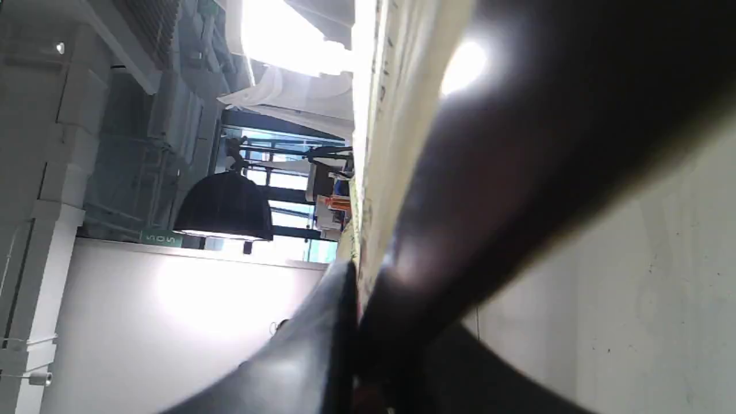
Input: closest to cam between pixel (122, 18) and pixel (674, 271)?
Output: Pixel (674, 271).
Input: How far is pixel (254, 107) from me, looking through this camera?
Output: 2.81 m.
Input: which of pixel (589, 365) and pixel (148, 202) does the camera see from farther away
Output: Pixel (148, 202).
